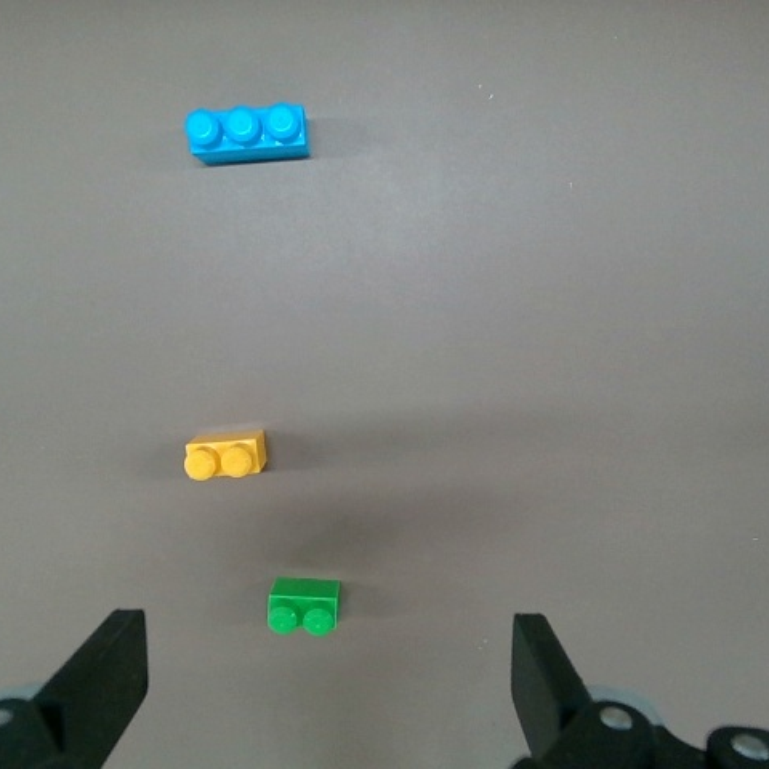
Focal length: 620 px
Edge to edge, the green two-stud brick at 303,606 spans 2.6 inches.
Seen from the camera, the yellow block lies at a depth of 21.1 inches.
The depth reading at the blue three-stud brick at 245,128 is 19.5 inches.
